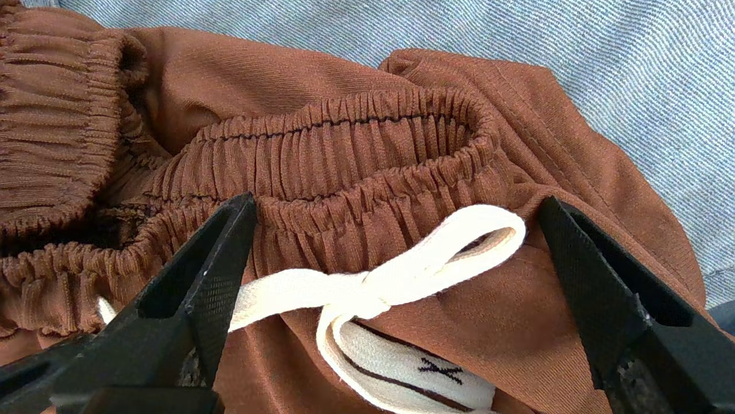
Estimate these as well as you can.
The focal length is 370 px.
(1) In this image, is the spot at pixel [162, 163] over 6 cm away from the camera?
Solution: yes
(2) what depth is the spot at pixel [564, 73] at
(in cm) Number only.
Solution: 14.1
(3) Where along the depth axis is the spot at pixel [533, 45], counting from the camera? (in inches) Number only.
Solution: 5.6
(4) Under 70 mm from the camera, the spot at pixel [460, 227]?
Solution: no
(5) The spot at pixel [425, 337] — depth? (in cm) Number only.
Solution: 10.3
